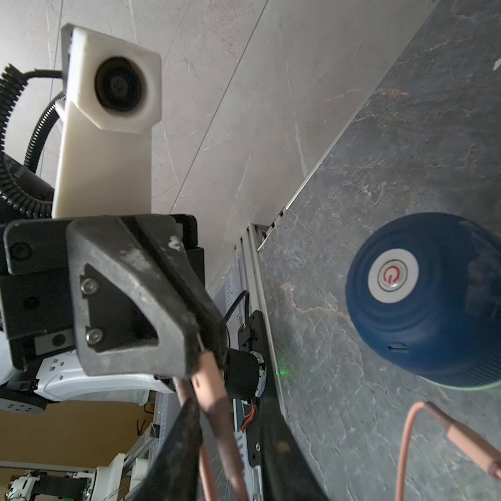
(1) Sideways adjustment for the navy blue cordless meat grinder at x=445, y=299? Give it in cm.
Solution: 9.8 centimeters right.
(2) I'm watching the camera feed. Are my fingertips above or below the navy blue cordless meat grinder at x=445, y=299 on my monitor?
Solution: In the photo, the fingertips are below the navy blue cordless meat grinder at x=445, y=299.
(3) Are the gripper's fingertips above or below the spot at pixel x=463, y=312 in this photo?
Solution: The gripper's fingertips appear below the spot at pixel x=463, y=312 in the photo.
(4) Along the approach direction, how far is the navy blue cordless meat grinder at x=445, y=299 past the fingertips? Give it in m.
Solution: 0.045 meters ahead.
